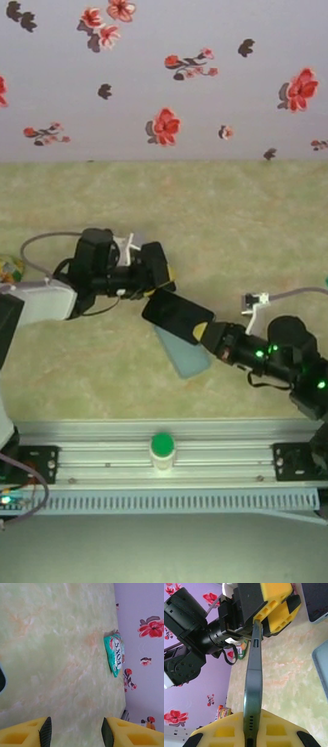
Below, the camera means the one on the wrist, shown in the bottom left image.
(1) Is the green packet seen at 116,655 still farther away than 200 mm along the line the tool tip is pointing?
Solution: Yep
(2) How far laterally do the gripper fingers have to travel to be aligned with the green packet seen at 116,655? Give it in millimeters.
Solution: 121 mm right
